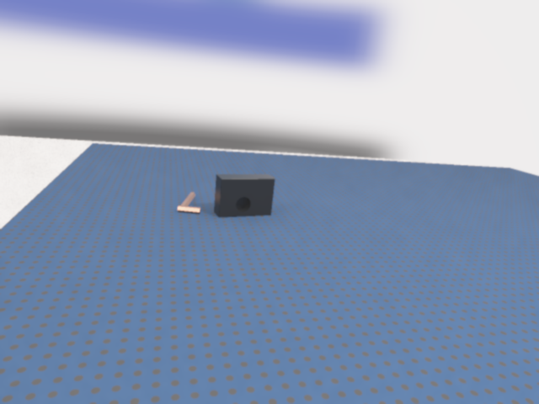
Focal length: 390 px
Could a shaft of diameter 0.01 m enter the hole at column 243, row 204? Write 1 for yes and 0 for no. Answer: 1
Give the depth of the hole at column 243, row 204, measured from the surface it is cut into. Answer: 0.01 m
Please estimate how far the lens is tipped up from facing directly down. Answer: 73 degrees
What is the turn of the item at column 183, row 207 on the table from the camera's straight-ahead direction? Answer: 1 degree
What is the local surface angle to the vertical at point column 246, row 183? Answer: 0 degrees
